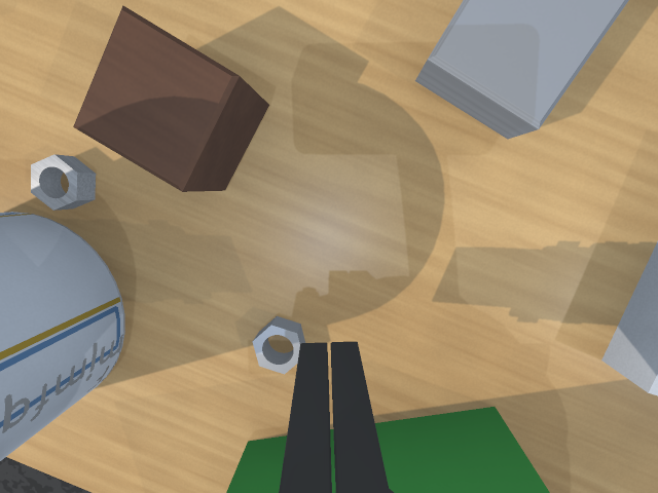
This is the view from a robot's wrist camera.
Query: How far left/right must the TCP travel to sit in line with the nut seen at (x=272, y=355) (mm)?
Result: 20 to the left
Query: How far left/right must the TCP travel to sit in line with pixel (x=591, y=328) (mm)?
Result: 90 to the right
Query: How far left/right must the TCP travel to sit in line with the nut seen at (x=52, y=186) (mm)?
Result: 94 to the left
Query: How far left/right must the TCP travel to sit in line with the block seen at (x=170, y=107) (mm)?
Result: 38 to the left
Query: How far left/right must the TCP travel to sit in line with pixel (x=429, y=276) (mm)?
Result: 35 to the right
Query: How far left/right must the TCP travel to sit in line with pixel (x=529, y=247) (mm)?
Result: 68 to the right
